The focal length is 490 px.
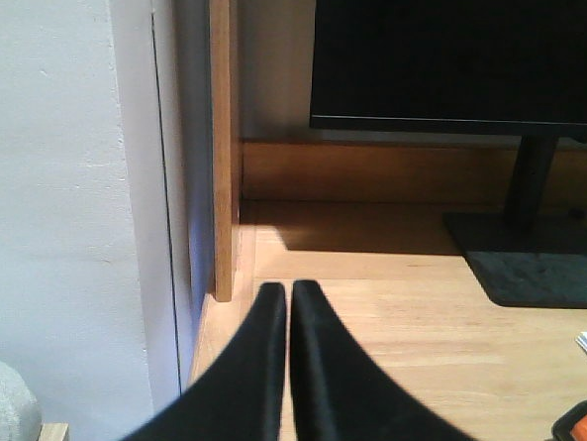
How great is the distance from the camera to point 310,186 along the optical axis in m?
0.659

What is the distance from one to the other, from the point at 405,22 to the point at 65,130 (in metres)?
0.287

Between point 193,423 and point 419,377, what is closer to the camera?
point 193,423

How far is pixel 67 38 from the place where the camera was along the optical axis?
33.9 centimetres

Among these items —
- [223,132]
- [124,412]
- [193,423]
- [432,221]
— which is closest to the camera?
[193,423]

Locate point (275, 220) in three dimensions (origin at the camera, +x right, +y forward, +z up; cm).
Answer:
(-2.3, 61.4, 0.0)

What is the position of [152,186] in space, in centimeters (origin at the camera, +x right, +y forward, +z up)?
(-12.5, 43.6, 3.0)

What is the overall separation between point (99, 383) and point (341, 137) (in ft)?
1.314

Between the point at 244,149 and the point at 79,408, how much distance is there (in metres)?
0.342

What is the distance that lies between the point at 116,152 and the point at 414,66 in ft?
0.851

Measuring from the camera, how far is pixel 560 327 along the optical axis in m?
0.456

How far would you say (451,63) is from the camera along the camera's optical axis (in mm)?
425

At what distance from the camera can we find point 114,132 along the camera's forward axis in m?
0.373

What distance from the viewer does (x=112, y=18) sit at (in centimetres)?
33.6

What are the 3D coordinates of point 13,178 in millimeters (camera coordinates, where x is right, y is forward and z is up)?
(-221, 389, 33)

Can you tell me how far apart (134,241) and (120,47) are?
16.1 centimetres

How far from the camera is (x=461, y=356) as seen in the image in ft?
1.375

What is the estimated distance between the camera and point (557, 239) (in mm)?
587

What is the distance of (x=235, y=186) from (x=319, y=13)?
0.577 feet

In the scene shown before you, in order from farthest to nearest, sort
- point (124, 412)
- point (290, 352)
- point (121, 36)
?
point (124, 412) > point (121, 36) > point (290, 352)

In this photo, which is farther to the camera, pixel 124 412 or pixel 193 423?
pixel 124 412

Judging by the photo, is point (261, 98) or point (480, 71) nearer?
point (480, 71)

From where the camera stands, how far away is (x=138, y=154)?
402mm
